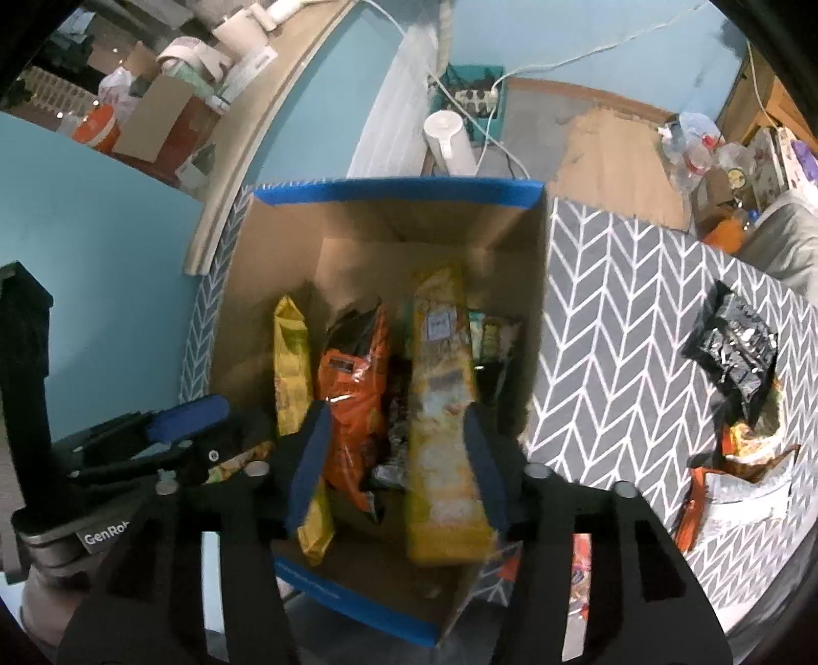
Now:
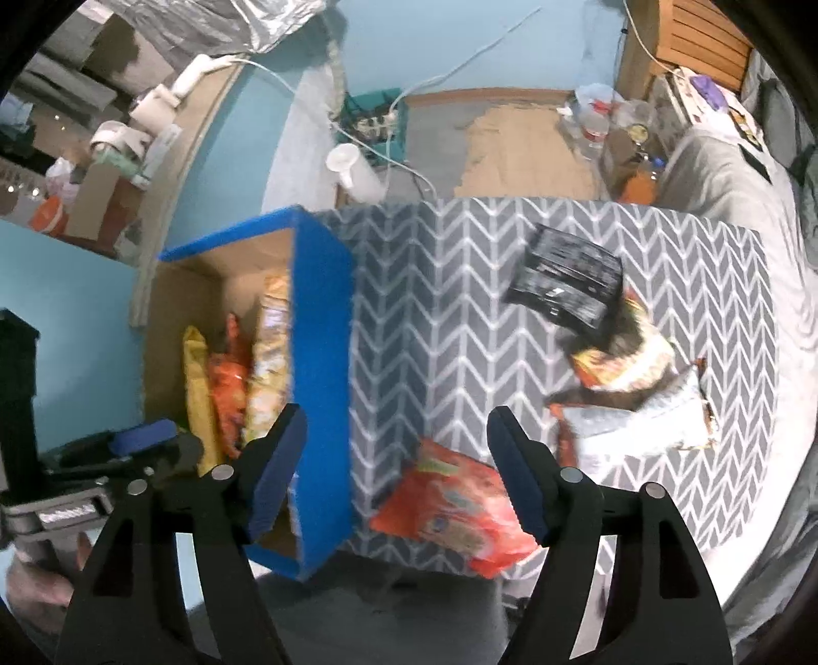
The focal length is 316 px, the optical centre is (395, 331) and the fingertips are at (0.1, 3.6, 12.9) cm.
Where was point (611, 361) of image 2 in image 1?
[755, 438]
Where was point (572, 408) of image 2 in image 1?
[713, 474]
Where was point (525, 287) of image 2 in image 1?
[709, 349]
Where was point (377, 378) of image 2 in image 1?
[546, 413]
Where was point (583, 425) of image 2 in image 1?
[719, 492]
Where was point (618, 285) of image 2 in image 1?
[772, 365]
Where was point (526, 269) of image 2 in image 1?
[714, 331]
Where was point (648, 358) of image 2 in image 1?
[776, 441]
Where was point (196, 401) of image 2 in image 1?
[287, 406]
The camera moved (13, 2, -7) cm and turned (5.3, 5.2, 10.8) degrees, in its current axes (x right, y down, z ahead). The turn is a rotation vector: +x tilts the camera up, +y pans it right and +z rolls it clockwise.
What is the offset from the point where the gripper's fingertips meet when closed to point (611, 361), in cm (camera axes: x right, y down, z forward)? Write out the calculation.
In image 1: (755, 438)
Lens distortion: too large to triangulate
Depth by eye ≈ 20.3 cm
Right of the camera ≈ 16.8 cm
Down from the camera ≈ 2.3 cm
From the fingertips = (right, down, depth) - fingertips = (16.8, 2.3, 20.3) - (0.1, 3.6, 12.9) = (16.7, -1.3, 7.4) cm
Would the fingertips close on that exact spot? no
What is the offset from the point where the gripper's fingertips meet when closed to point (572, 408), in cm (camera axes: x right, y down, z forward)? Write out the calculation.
In image 1: (713, 474)
Lens distortion: too large to triangulate
Depth by eye ≈ 22.1 cm
Right of the camera ≈ 14.3 cm
Down from the camera ≈ 6.3 cm
From the fingertips = (right, down, depth) - fingertips = (14.3, 6.3, 22.1) - (0.1, 3.6, 12.9) = (14.2, 2.7, 9.2) cm
Would the fingertips close on that exact spot? no
